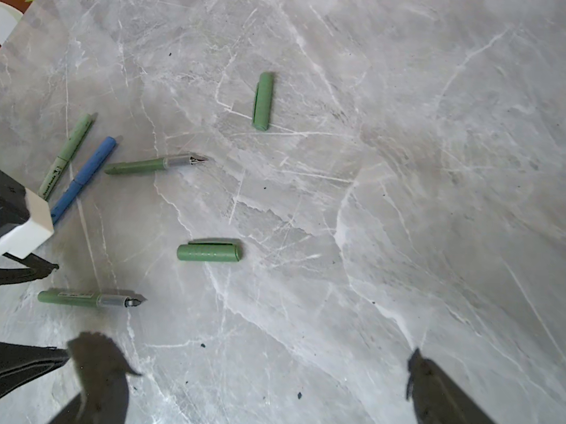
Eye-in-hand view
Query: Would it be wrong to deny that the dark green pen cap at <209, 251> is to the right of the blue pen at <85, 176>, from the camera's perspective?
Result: yes
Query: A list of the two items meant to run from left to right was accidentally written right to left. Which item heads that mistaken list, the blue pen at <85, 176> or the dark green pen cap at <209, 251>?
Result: the dark green pen cap
